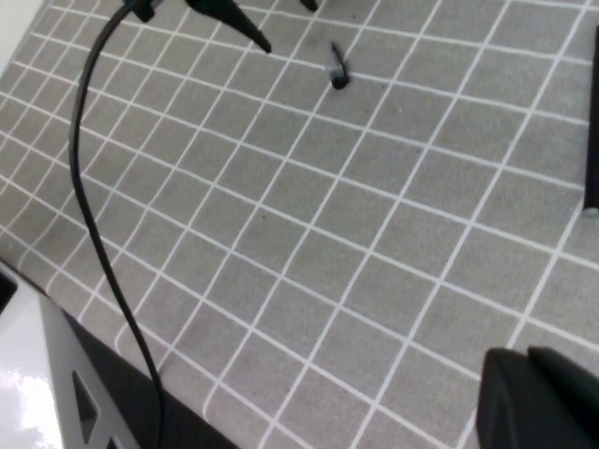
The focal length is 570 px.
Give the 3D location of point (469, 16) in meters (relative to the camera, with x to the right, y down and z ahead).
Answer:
(0.120, -0.155, 0.402)

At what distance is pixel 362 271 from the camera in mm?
356

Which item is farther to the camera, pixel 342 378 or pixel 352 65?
pixel 352 65

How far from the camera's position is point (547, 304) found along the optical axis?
30.4cm

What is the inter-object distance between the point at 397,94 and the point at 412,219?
0.099m

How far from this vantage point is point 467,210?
1.130 feet

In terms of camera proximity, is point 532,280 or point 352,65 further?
point 352,65

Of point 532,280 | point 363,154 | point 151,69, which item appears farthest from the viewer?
point 151,69

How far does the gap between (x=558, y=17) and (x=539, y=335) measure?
21.3 centimetres

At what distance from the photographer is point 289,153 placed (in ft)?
1.373

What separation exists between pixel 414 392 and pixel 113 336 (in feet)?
0.735

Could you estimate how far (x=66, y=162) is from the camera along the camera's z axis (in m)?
0.517

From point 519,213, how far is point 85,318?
1.038 feet

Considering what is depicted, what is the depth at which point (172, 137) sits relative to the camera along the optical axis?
475mm

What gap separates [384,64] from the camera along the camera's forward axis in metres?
0.416

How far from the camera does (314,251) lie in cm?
37.6

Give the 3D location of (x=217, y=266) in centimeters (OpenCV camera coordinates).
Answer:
(-5.7, 2.1, 40.3)

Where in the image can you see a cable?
(89,214)
